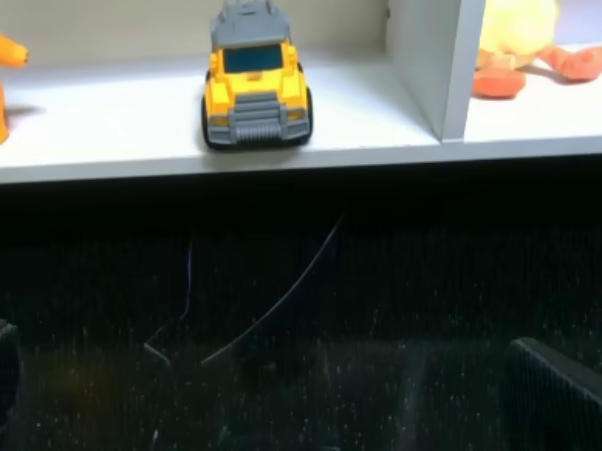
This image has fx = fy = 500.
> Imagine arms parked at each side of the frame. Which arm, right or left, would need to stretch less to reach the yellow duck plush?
right
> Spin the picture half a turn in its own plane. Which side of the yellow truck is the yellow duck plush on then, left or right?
left
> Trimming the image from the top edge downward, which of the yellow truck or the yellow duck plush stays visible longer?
the yellow truck
